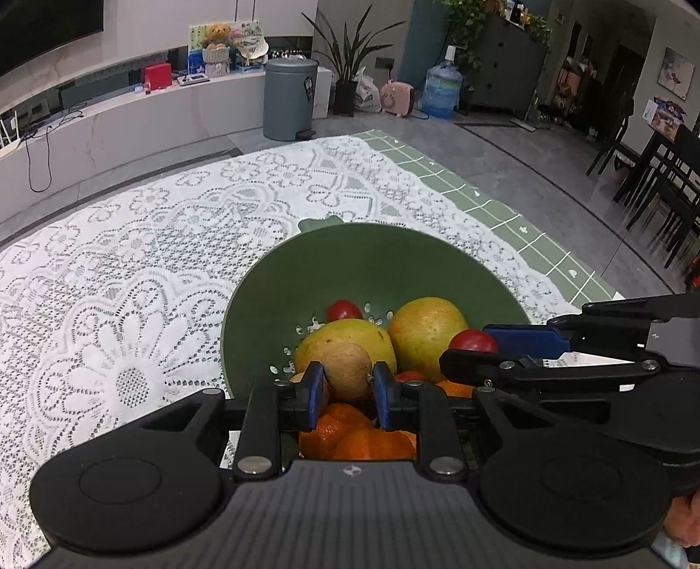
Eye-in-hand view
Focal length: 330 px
What's the distance to the spot at pixel 269,22 from the camera position, in meters? 1.32 metres
please estimate depth for the point at pixel 348,370
(Unit: meters) 0.15 metres
depth from camera for the spot at pixel 457,101
(Unit: meters) 2.07 metres
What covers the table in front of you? A white lace tablecloth
which of the green bowl at pixel 372,258 and the spot at pixel 423,546 does the camera see from farther away the green bowl at pixel 372,258
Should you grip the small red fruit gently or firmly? Gently
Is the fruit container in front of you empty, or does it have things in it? It has fruit in it
